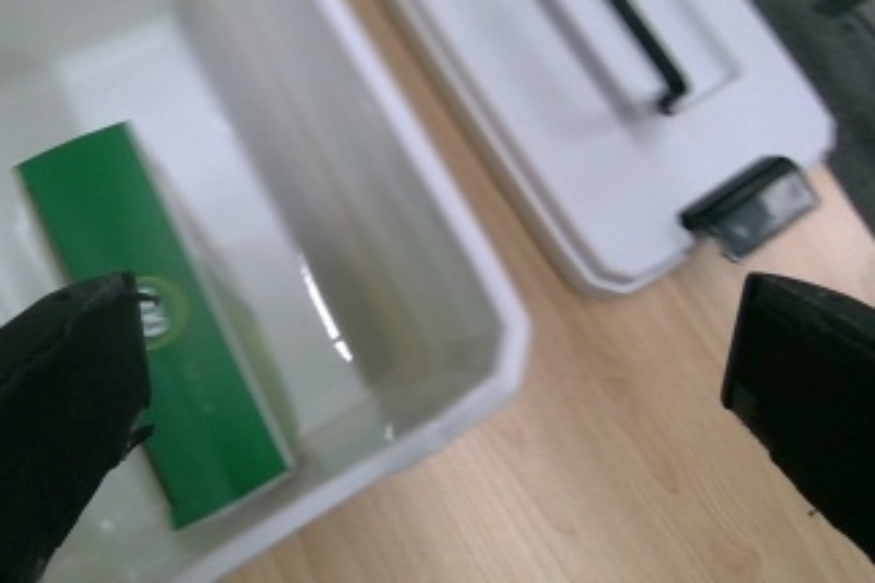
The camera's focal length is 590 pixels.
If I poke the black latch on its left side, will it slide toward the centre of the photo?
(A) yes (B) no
(B)

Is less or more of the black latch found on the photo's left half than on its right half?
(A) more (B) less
(B)

